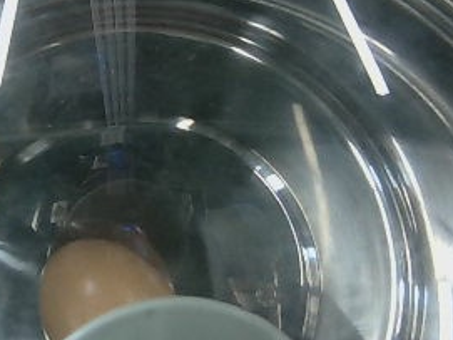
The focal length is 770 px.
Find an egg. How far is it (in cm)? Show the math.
Location: (94, 277)
Opposite edges: (39, 304), (143, 258)
Size in the image = √((143 - 39)² + (304 - 258)²) = 114 px
Physical size ≈ 4.0 cm
Distance from the camera = focal length · physical size / size in the image = 770 · 4.0 / 114 = 27.0 cm
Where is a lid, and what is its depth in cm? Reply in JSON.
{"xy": [239, 170], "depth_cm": 28.3}
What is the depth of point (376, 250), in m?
0.26
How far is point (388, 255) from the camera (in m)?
0.26
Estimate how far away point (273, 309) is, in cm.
28.7
